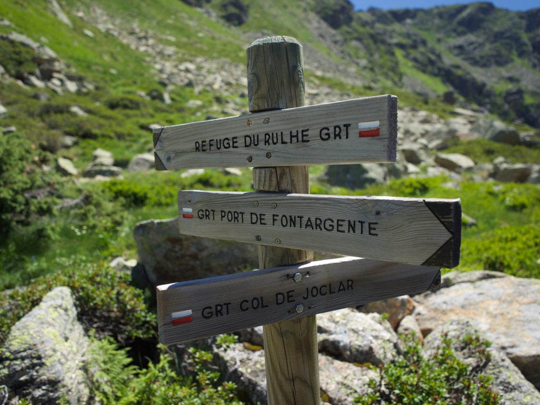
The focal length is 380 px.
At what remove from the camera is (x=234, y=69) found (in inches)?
1566

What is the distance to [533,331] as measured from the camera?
11.5ft

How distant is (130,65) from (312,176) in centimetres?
2510

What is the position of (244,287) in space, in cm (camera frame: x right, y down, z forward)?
(-13, 44, 196)

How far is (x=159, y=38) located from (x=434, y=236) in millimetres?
48848

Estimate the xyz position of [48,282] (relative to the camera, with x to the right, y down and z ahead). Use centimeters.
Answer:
(-255, 92, 440)

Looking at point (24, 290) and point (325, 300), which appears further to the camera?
point (24, 290)

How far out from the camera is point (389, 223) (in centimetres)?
163

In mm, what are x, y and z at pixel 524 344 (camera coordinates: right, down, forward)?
(2279, 1269, 3394)

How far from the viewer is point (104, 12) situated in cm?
4645

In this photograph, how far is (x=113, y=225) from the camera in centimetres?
698

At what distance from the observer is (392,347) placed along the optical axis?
3.49 metres

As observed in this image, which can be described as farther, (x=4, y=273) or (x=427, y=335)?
(x=4, y=273)

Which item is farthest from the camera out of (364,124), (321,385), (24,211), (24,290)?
(24,211)

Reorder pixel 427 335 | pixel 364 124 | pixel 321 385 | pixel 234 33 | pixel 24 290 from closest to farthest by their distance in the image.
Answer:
pixel 364 124, pixel 321 385, pixel 427 335, pixel 24 290, pixel 234 33

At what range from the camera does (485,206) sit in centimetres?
943

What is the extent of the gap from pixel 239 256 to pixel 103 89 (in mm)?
22302

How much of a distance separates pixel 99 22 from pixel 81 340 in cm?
4760

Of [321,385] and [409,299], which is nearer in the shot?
[321,385]

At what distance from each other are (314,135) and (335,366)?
231 cm

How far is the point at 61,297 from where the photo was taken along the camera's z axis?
12.6 feet

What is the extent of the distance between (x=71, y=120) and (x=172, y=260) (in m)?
13.3

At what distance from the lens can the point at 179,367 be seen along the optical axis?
3853 mm
